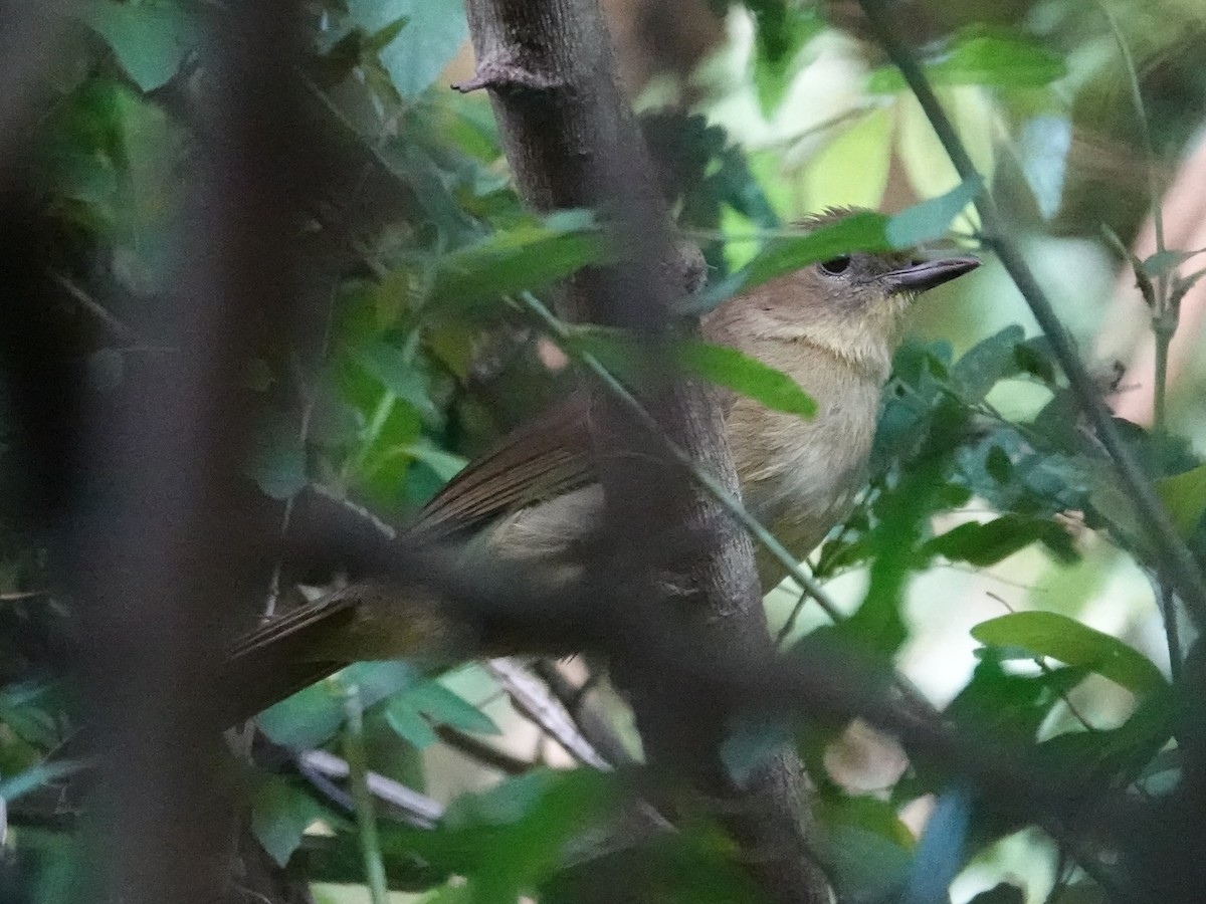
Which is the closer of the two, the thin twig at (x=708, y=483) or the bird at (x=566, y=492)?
The thin twig
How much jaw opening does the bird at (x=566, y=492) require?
Around 6.5 cm
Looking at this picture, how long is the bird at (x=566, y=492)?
Around 20.6 cm
